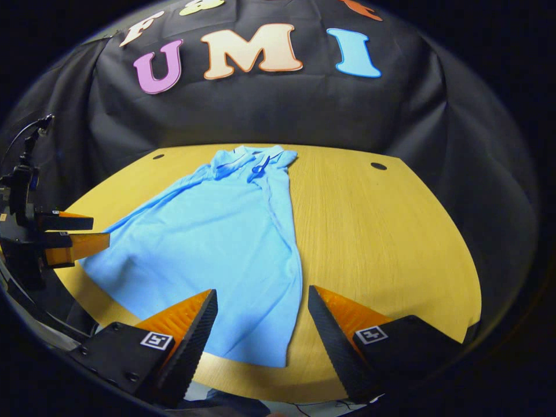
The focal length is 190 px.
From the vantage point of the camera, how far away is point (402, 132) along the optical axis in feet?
1.826

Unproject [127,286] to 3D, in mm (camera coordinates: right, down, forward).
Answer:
(-222, 133, 184)

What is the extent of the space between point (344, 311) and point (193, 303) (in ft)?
0.345

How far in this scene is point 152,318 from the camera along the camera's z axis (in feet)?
0.248

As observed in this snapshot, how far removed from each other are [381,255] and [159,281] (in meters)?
0.327

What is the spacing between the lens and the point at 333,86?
0.484 meters

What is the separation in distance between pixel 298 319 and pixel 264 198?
9.96 inches

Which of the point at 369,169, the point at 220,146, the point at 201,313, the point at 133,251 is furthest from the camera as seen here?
the point at 220,146

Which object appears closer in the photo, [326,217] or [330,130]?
[326,217]

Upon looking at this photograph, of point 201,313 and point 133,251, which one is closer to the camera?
point 201,313

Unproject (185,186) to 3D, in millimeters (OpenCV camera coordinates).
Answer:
(-216, -60, 393)

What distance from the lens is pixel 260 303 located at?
0.190m

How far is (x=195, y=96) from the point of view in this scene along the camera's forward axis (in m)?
0.552

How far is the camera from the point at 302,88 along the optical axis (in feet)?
1.658

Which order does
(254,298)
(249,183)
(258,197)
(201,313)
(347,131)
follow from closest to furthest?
(201,313) < (254,298) < (258,197) < (249,183) < (347,131)

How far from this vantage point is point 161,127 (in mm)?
622

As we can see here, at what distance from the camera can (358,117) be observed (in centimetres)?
55.1

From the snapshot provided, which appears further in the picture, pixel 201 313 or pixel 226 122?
pixel 226 122

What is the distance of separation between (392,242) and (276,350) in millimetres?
244

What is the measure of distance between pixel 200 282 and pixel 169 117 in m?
0.767

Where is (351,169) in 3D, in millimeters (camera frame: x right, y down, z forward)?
(204, -120, 473)

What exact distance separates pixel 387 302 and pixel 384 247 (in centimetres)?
10.3

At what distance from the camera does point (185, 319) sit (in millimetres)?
84
